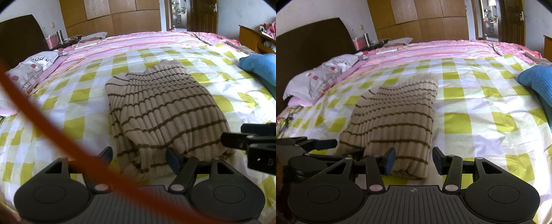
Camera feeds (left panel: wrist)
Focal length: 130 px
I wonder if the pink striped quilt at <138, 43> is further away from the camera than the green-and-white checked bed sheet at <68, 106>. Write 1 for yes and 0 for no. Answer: 1
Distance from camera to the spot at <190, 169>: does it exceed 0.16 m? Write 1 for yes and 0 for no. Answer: 0
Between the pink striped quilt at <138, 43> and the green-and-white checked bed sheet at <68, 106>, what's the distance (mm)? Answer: Approximately 619 mm
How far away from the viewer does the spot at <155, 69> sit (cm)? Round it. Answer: Approximately 30 cm
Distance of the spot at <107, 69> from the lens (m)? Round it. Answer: Approximately 0.42 m
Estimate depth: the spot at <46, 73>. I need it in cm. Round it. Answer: Approximately 56 cm
